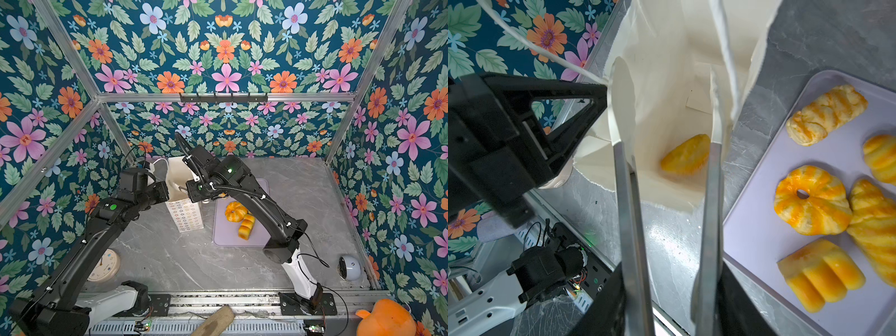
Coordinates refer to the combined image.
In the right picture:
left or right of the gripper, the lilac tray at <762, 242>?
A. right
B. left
A
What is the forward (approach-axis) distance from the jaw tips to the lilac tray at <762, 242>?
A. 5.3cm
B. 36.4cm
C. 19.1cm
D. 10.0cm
C
